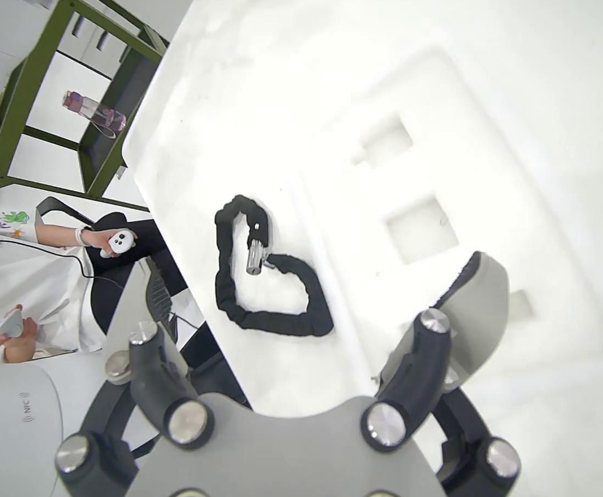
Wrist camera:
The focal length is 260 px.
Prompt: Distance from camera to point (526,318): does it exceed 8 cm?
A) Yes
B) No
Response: A)

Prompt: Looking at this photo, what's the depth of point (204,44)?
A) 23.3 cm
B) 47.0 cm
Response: B)

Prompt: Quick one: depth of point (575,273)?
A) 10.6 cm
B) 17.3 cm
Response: B)

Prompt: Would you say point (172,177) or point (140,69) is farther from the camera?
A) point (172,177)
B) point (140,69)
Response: B)

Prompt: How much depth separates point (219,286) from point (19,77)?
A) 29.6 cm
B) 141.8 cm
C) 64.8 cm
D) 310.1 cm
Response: A)

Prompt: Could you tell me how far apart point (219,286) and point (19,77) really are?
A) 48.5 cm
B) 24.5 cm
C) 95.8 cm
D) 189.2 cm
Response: C)

